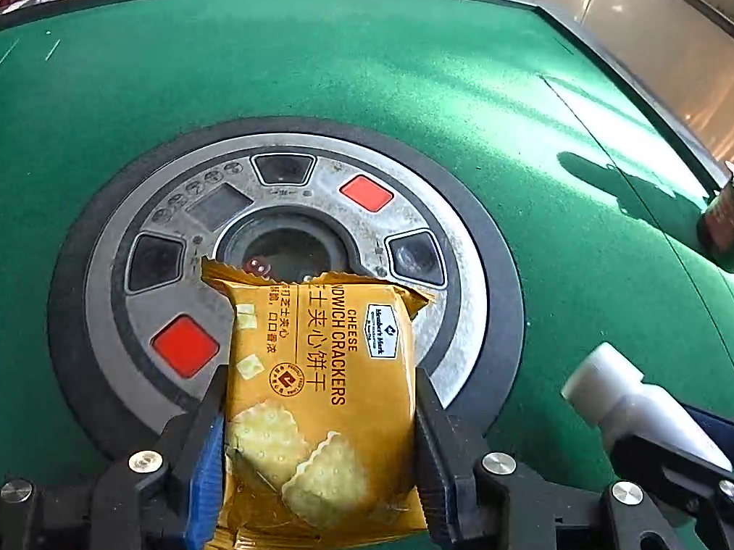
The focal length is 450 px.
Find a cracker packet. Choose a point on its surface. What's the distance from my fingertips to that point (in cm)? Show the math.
Where the fingertips would meet: at (317, 392), depth: about 13.1 cm
Cracker packet: at (318, 407), depth: about 10.0 cm
Ahead = object depth - fingertip depth = 10.0 - 13.1 = -3.1 cm
Right of the fingertips: about 0.0 cm
Down from the fingertips: about -0.4 cm
Total distance = sqrt(ahead^2 + right^2 + down^2) = sqrt((-3.1)^2 + 0.0^2 + (-0.4)^2) = 3.1 cm
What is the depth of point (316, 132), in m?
0.270
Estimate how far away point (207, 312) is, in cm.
19.1
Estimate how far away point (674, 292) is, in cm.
21.9
